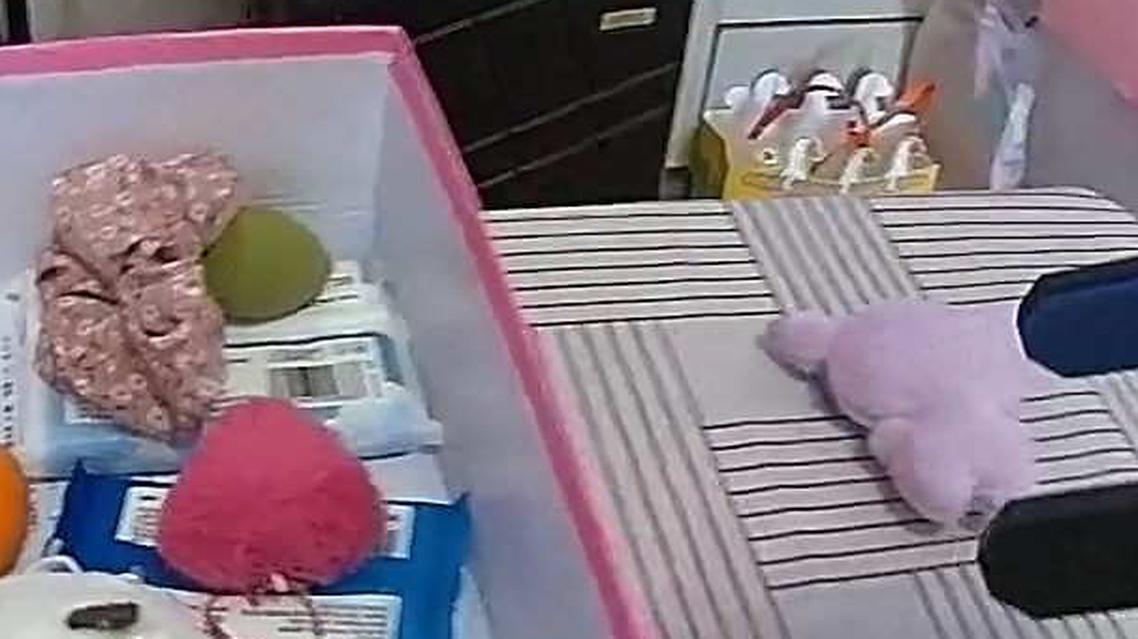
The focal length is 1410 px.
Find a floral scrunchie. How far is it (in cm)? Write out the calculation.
Position in the image: (136, 296)
Edge pixels: (118, 424), (145, 159)
Apparent size = √((145 − 118)² + (424 − 159)²) = 266 px
Actual size ≈ 8.8 cm
Distance = focal length × actual size ÷ apparent size = 1410 × 8.8 ÷ 266 = 46.6 cm
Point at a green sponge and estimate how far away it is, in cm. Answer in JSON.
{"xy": [268, 264], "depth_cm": 48.6}
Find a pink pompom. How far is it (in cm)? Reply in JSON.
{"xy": [271, 502], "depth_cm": 40.0}
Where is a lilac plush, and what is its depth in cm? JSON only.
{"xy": [907, 399], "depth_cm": 48.1}
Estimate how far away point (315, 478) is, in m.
0.402
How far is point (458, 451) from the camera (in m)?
0.442
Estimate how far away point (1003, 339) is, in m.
0.541
